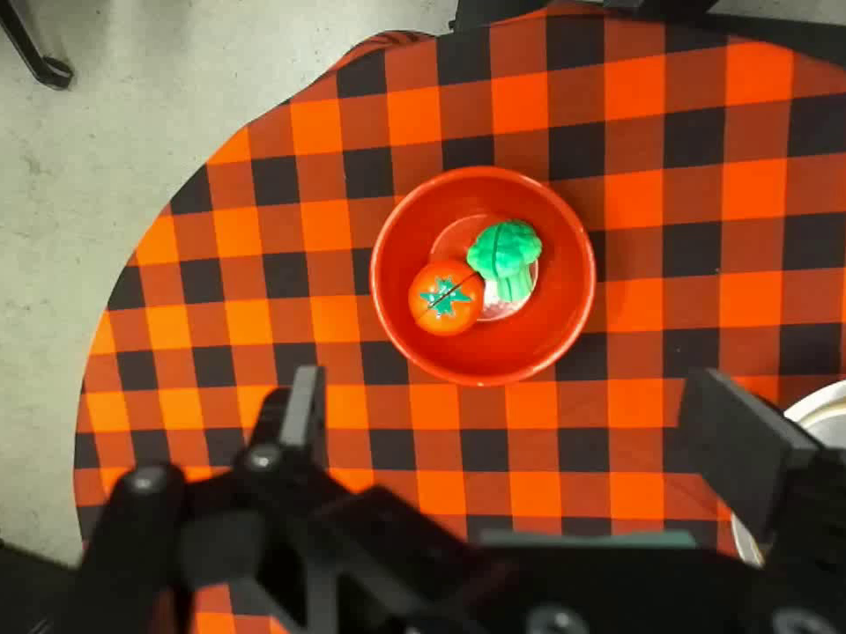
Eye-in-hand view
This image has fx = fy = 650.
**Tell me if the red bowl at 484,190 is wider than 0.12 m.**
yes

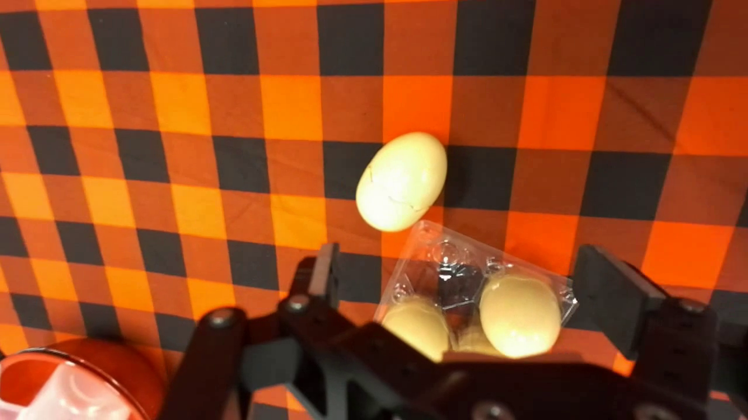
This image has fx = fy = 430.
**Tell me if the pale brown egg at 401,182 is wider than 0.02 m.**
yes

